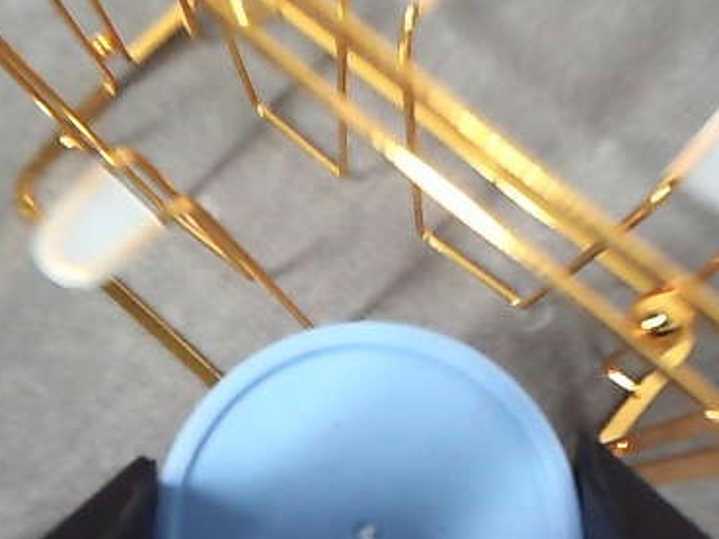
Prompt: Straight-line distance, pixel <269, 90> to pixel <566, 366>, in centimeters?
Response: approx. 15.2 centimeters

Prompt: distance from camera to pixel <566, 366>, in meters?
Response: approx. 0.302 meters

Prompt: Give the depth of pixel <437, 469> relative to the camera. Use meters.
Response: approx. 0.110 meters

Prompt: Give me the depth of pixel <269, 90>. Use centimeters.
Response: approx. 33.9 centimeters

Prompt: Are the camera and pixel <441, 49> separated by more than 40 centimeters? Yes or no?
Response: no

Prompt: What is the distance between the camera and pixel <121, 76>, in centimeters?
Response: approx. 34.5 centimeters

